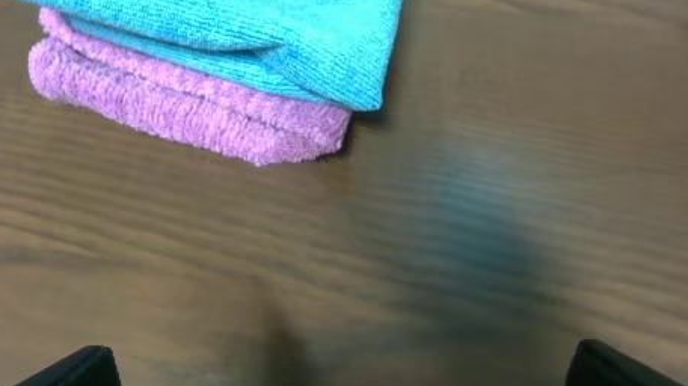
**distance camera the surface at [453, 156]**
Estimated at 22.5 centimeters.

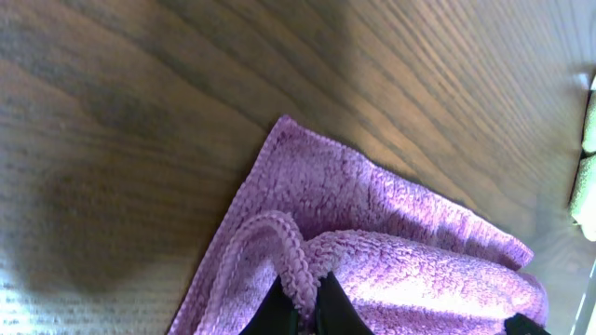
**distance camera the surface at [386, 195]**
Estimated at 15.8 centimeters.

